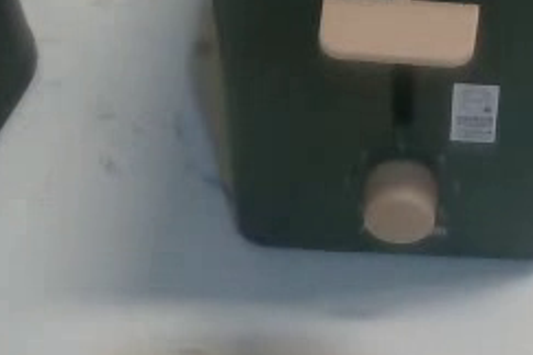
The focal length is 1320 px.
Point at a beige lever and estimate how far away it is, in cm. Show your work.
Location: (406, 31)
Endpoints: (323, 17), (476, 28)
Size in pixels = √((476 − 323)² + (28 − 17)²) = 153 px
True size ≈ 4.8 cm
Distance from the camera = focal length × true size ÷ size in pixels = 1320 × 4.8 ÷ 153 = 41.4 cm
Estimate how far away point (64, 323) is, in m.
0.518
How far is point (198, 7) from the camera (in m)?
0.640
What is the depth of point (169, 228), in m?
0.549
